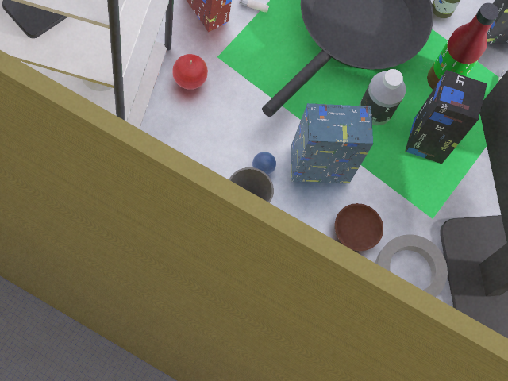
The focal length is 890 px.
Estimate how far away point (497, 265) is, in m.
1.40
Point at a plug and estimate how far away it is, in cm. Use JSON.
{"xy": [255, 5], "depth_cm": 159.3}
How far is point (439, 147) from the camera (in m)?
1.49
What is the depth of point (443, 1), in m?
1.60
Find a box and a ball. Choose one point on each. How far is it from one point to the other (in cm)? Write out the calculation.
Box: at (331, 143), depth ≈ 134.4 cm
Ball: at (264, 162), depth ≈ 146.1 cm
Offset across the image ≈ 10.2 cm
Depth offset = 146.1 - 134.4 = 11.7 cm
Total distance = sqrt(offset across the image^2 + depth offset^2) = sqrt(10.2^2 + 11.7^2) = 15.5 cm
